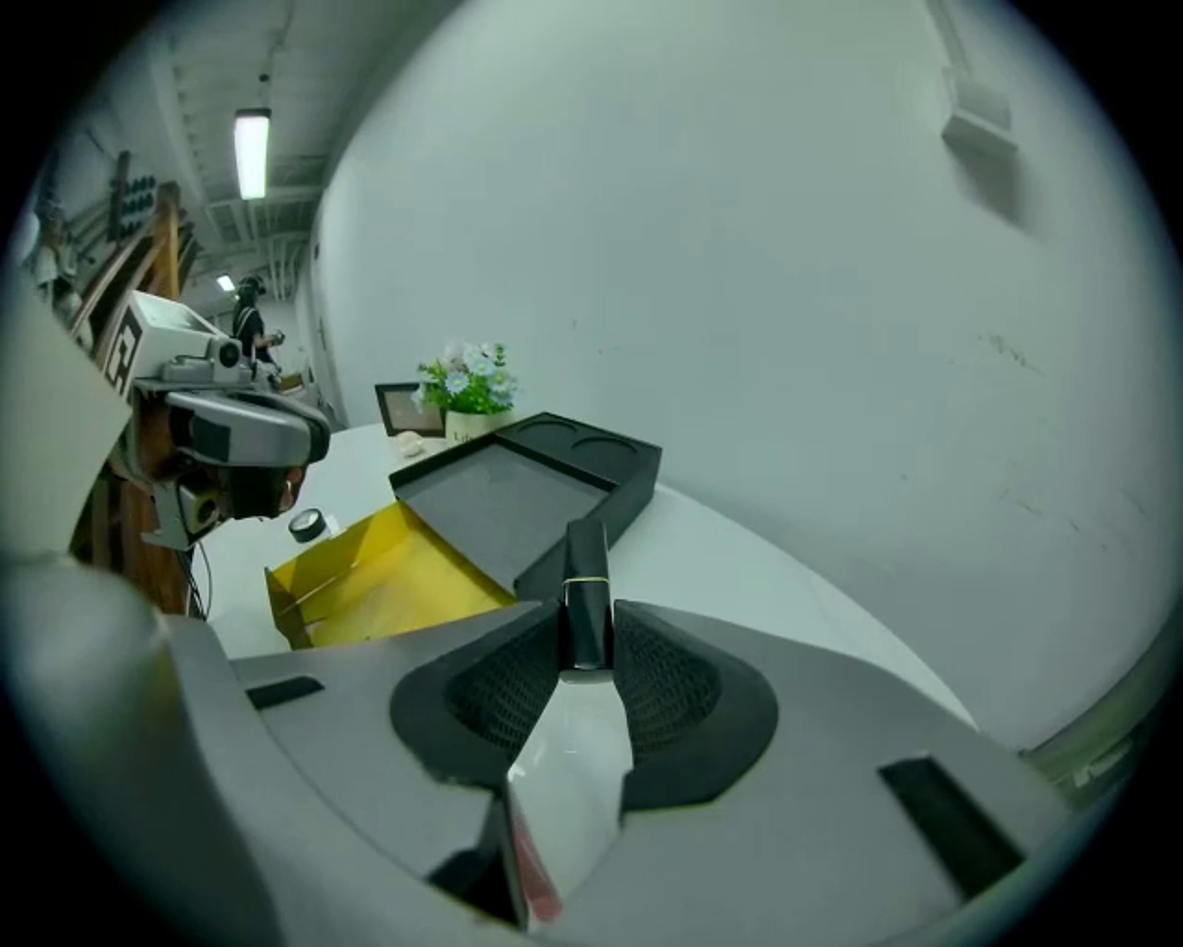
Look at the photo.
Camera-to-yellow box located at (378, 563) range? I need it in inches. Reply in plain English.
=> The distance from the camera to the yellow box located at (378, 563) is 9.7 in.
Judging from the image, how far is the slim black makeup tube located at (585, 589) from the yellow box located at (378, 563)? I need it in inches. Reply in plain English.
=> The distance from the slim black makeup tube located at (585, 589) to the yellow box located at (378, 563) is 10.2 in.
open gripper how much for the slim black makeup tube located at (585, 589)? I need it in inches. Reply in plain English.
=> The span of the slim black makeup tube located at (585, 589) from edge to edge is 0.8 in.
